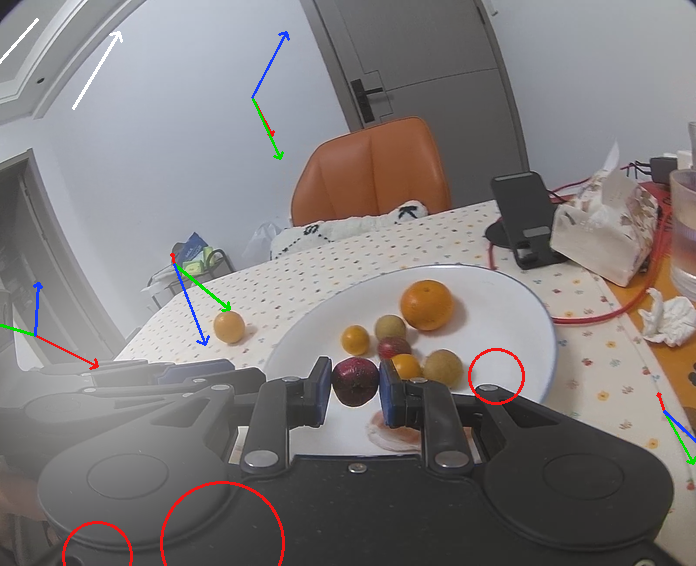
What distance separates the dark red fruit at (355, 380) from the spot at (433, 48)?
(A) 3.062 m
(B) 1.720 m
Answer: (B) 1.720 m
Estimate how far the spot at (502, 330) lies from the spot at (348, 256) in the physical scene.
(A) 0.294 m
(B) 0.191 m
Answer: (A) 0.294 m
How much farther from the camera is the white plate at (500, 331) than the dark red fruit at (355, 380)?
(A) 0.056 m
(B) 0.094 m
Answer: (B) 0.094 m
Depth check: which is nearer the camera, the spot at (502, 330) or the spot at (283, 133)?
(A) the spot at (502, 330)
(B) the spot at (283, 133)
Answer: (A) the spot at (502, 330)
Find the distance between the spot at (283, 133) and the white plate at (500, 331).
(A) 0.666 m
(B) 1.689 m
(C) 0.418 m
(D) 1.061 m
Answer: (B) 1.689 m
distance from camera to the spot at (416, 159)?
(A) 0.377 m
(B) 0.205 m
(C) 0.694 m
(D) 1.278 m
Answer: (C) 0.694 m
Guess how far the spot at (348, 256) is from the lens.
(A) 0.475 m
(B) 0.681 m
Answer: (A) 0.475 m
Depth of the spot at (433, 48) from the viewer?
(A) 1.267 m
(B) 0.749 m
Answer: (A) 1.267 m
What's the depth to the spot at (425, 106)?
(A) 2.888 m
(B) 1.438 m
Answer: (B) 1.438 m
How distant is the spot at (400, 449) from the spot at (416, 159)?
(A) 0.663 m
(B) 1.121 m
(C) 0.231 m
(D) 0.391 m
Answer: (A) 0.663 m
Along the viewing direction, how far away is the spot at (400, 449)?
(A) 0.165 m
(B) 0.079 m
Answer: (A) 0.165 m
